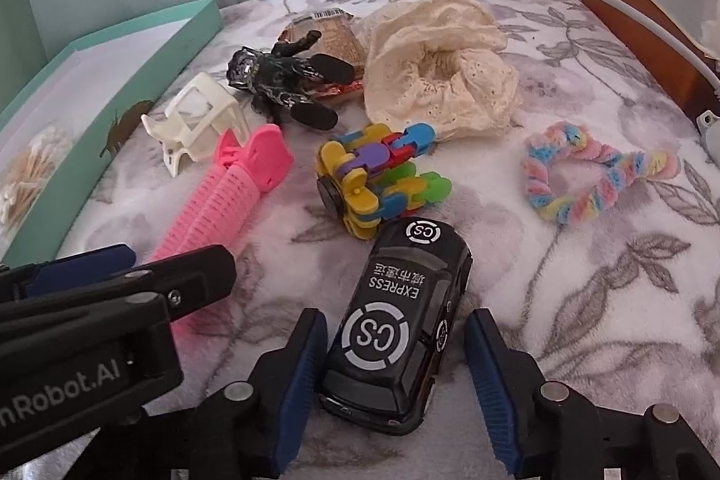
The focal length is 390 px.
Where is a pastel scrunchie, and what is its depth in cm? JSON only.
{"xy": [564, 140], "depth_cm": 15.1}
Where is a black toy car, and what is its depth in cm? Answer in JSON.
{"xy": [382, 362], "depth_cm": 9.6}
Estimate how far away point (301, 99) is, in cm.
17.5
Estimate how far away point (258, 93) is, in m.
0.19
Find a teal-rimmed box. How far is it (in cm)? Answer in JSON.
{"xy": [134, 58], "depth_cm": 29.0}
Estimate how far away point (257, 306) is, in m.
0.13
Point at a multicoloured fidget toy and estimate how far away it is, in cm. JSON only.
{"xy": [369, 183], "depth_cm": 13.6}
